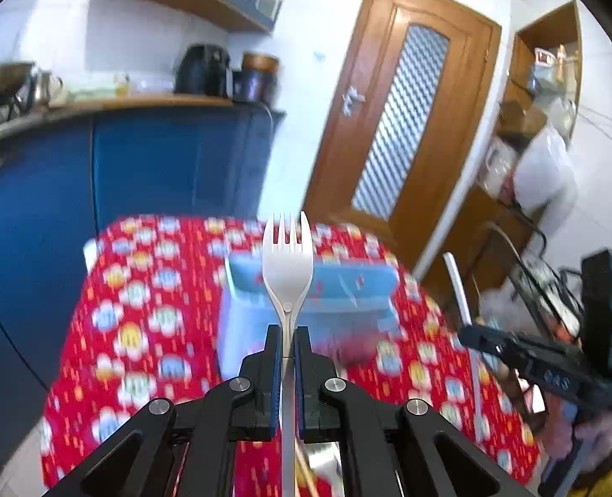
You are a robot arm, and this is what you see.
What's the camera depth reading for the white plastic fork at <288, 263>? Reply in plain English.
The z-distance from the camera to the white plastic fork at <288, 263> is 127 millimeters.
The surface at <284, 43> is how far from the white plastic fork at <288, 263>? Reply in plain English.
The straight-line distance between the white plastic fork at <288, 263> and the surface at <284, 43> is 1730 millimeters.
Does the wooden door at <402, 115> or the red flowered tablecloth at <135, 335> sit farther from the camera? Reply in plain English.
Between the wooden door at <402, 115> and the red flowered tablecloth at <135, 335>, the object deeper in the scene is the wooden door.
